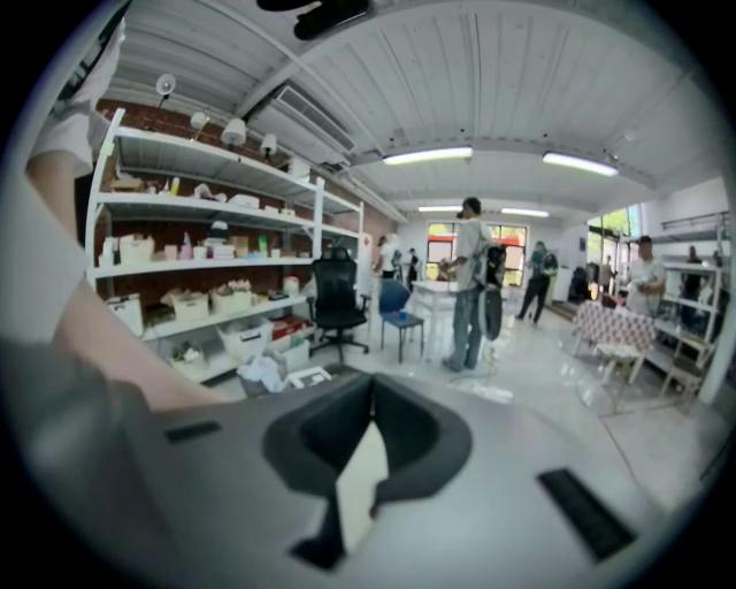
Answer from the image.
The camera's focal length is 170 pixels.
Please report the distance between the lens and the office chair at (338,298).
Options: 3 ft | 6 ft | 4 ft
Answer: 6 ft
the depth at pixel (234,158)?
Options: 3 ft | 1 ft | 2 ft
Answer: 3 ft
I'd like to know which is nearer the camera: pixel (427,171) or pixel (297,194).
Options: pixel (427,171) | pixel (297,194)
Answer: pixel (297,194)
